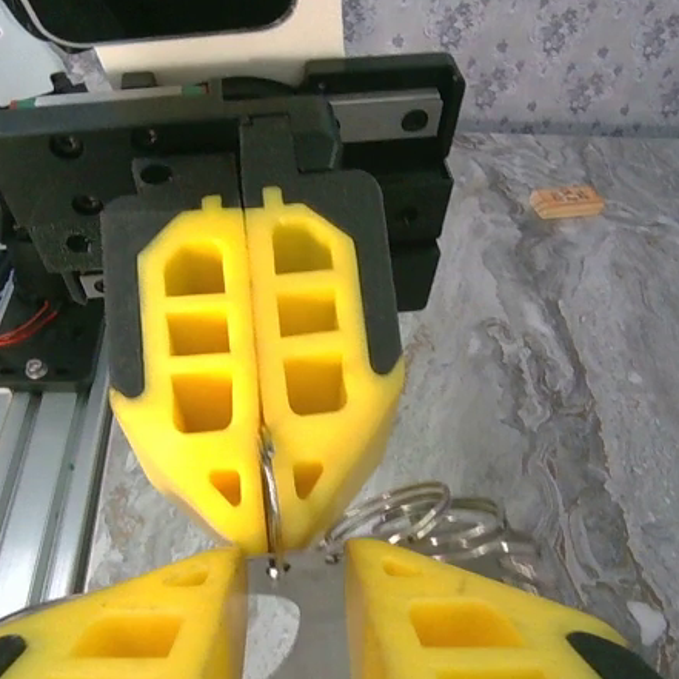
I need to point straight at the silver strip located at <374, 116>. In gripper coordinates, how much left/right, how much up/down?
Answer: Right: 0.018 m, up: 0.061 m.
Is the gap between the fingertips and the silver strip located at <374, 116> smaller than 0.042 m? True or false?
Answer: False.
